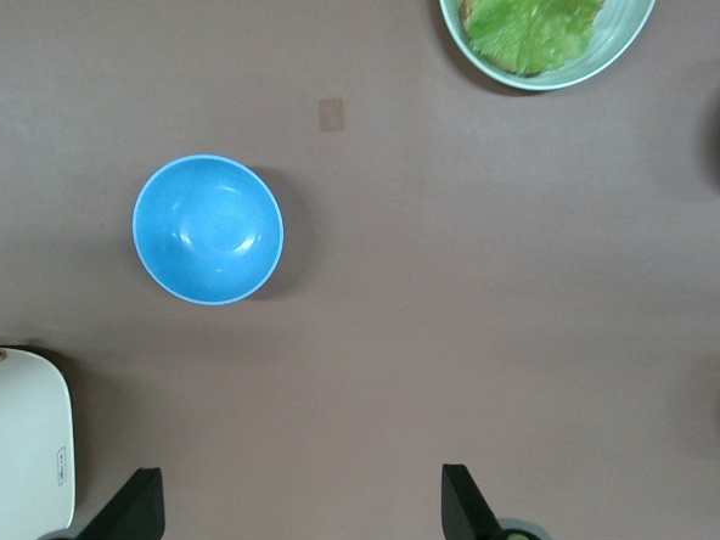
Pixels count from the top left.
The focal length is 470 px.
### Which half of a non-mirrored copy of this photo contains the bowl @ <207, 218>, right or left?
Left.

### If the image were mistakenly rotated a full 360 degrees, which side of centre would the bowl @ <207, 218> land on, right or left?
Left.

